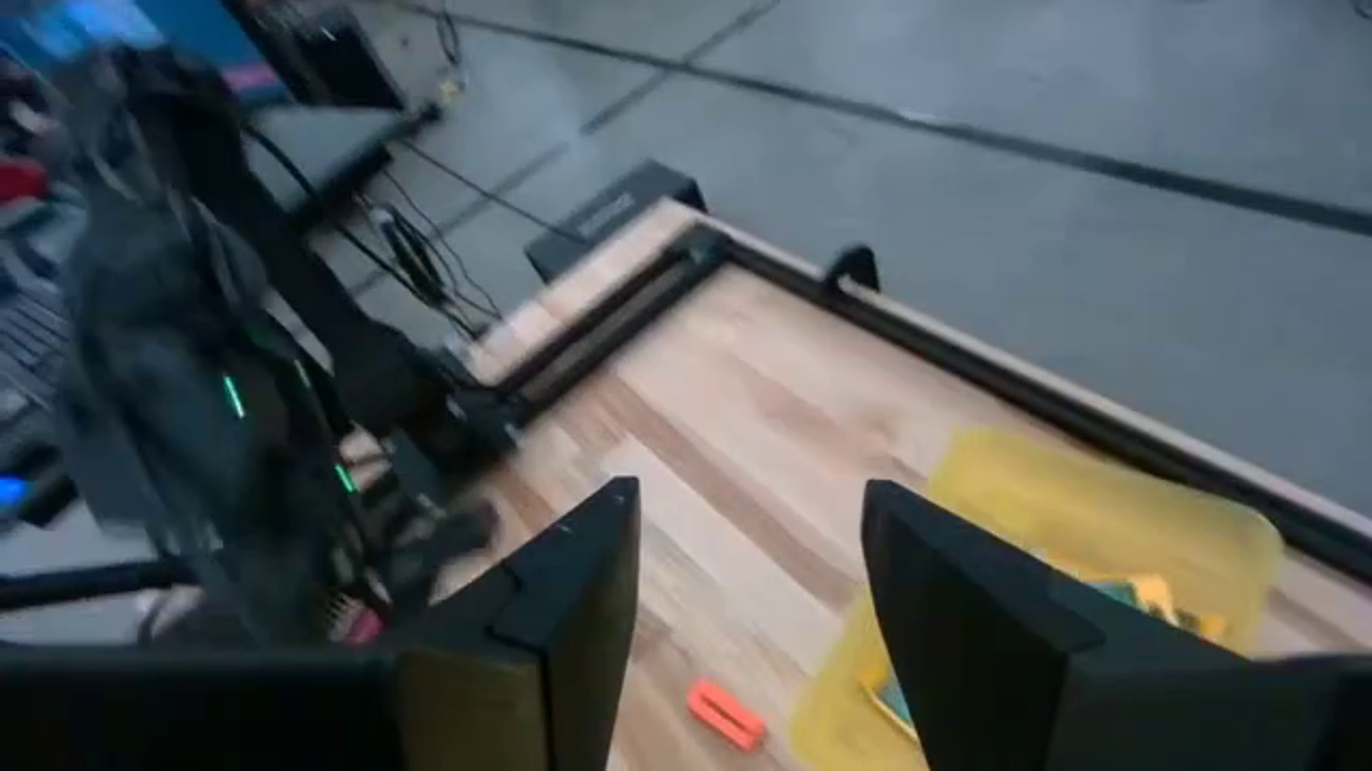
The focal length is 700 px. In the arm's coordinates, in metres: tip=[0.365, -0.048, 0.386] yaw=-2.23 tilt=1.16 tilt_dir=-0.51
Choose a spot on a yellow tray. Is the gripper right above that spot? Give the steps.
Yellow tray: pixel (1212, 521)
Where the gripper would land: below the picture
Error right in the picture ≈ 0.209 m
Error up in the picture ≈ 0.175 m
Picture right, in the arm's axes = (cos(yaw), sin(yaw)) = (cos(-2.23), sin(-2.23)) = (-0.612, -0.790)
Picture up, in the arm's axes = (-sin(yaw), cos(yaw)) = (0.790, -0.612)
Move = error right * picture right + error up * picture up = 0.209 * (-0.612, -0.790) + 0.175 * (0.790, -0.612) = (0.010, -0.272) m
Target = tip + move = (0.365, -0.048) + (0.010, -0.272) = (0.375, -0.320) m
Distance to move = sqrt(0.010^2 + (-0.272)^2) = 0.272 m
Lined up (within 0.02 m)? 0.272 >= 0.02, so no
